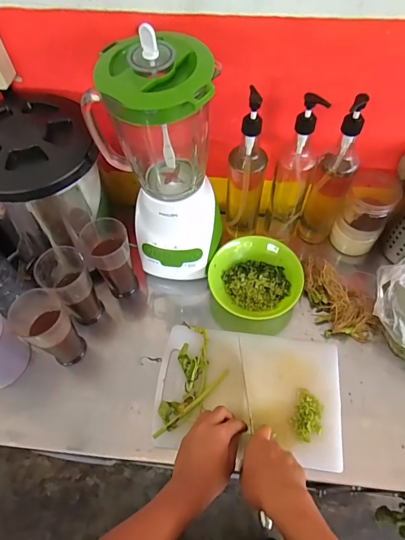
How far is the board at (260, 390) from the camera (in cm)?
63.9
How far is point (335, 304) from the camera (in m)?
0.688
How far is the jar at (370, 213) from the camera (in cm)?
74.1
